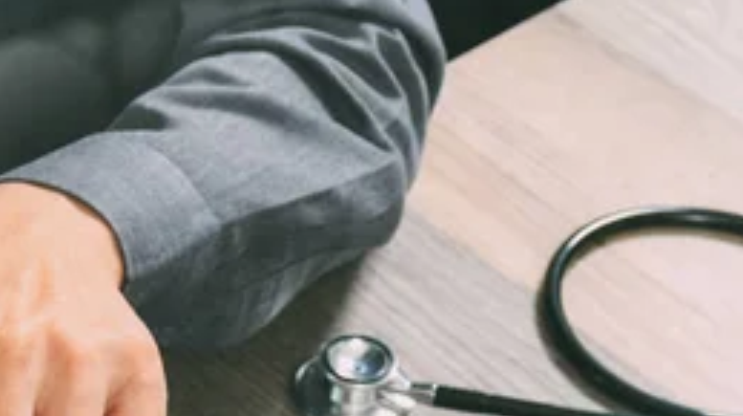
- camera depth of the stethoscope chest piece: 1.5 meters
